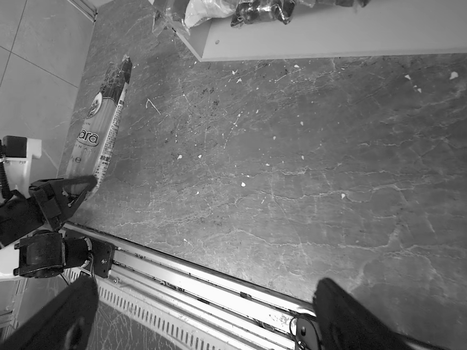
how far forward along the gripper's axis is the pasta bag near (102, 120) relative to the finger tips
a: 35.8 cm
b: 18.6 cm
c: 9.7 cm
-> a
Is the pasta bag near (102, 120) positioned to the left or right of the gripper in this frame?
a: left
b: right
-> a
